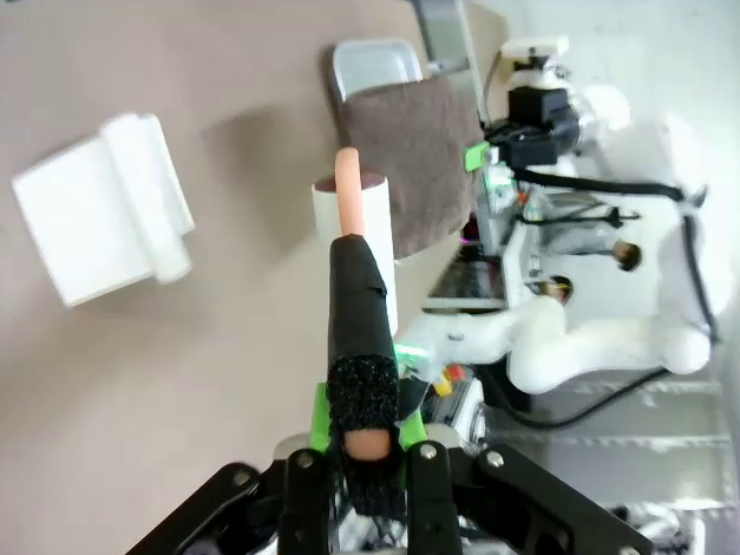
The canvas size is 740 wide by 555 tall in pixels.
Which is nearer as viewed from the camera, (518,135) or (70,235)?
(70,235)

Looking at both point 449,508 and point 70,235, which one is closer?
point 449,508

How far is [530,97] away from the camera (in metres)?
0.408

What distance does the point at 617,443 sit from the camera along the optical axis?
9.277 feet

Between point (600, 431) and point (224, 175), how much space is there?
11.688ft

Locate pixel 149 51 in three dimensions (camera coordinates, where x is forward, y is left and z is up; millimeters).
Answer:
(315, 200, 208)

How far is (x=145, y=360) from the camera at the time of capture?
1.062 feet

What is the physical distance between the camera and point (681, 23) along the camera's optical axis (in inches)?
94.00

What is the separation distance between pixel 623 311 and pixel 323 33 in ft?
13.452

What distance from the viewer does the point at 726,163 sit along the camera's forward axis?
2.691 metres

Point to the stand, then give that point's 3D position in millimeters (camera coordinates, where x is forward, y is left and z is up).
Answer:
(104, 220), at (247, 178, 40)

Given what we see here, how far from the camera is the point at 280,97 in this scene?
47.7 cm

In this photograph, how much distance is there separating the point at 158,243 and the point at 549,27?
151.37 inches

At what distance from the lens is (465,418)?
1.257 meters

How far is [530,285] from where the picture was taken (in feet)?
8.279

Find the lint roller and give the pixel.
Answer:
[354,232]

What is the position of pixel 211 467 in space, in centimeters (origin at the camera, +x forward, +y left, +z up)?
(37.6, 15.9, -18.7)

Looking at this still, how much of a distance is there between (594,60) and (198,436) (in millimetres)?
3847

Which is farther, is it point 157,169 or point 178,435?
point 178,435
